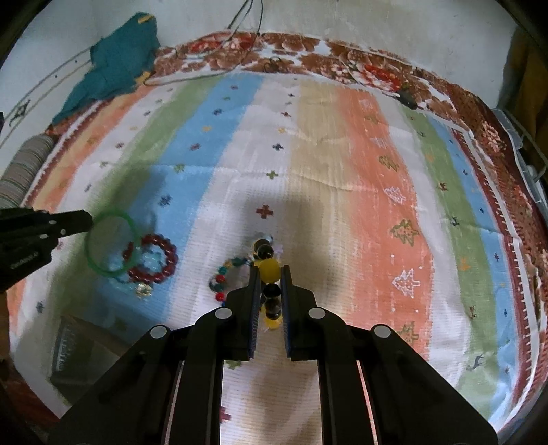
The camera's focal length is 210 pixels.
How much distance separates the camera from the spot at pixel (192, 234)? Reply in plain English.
The distance from the camera to the spot at pixel (192, 234) is 242 millimeters.
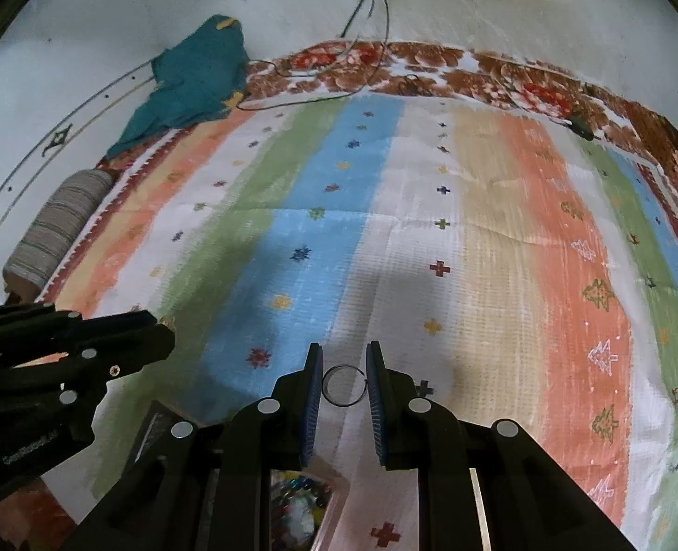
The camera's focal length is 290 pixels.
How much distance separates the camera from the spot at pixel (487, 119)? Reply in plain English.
The distance from the camera to the spot at pixel (487, 119) is 451 millimeters.
